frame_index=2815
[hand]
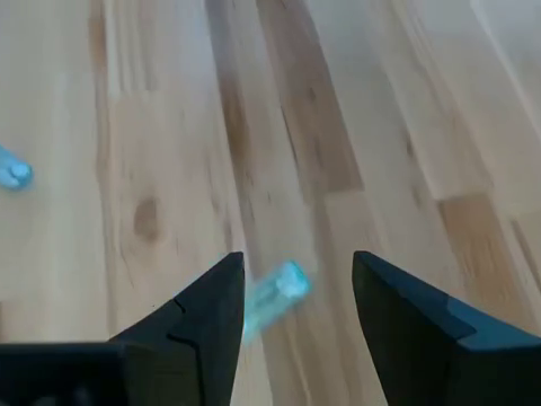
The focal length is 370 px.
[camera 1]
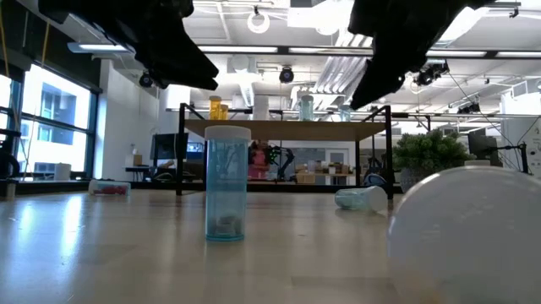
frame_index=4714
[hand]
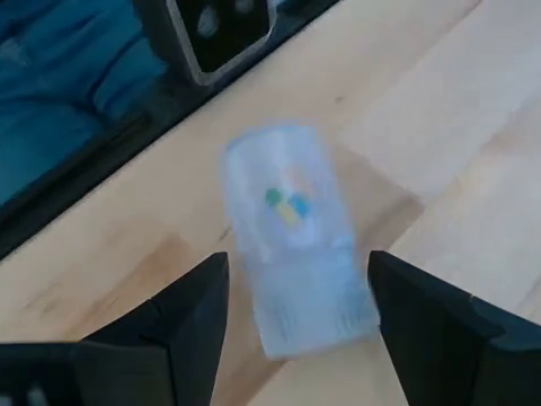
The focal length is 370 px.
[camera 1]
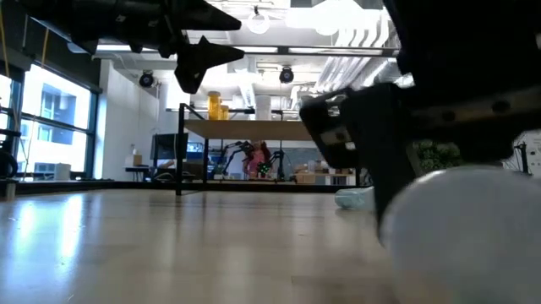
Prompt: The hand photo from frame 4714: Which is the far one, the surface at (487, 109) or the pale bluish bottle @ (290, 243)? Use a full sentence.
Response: Comparing how far the surface at (487, 109) and the pale bluish bottle @ (290, 243) are from the camera, the farther is the surface at (487, 109).

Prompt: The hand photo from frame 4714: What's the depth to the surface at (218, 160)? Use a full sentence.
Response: The picture puts the surface at (218, 160) at a depth of 14.2 cm.

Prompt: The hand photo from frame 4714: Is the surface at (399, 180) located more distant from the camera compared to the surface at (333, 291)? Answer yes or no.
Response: Yes.

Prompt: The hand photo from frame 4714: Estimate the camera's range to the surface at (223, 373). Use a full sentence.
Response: The distance between the lens and the surface at (223, 373) is 10.8 cm.

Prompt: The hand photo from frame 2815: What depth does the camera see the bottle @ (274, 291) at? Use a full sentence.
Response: Measured from the camera, the bottle @ (274, 291) is 21.8 cm away.

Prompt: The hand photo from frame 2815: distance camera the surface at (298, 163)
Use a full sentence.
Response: The surface at (298, 163) has a depth from the camera of 26.2 cm.

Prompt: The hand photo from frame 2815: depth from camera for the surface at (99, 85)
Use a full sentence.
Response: The camera is separated from the surface at (99, 85) by 29.2 cm.

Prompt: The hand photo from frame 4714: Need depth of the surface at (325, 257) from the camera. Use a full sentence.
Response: The surface at (325, 257) has a depth from the camera of 9.8 cm.

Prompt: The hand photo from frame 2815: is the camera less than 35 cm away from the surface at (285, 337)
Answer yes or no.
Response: Yes.

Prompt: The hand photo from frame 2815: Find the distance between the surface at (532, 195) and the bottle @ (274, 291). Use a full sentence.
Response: The bottle @ (274, 291) lies at a distance from the surface at (532, 195) of about 18.9 cm.

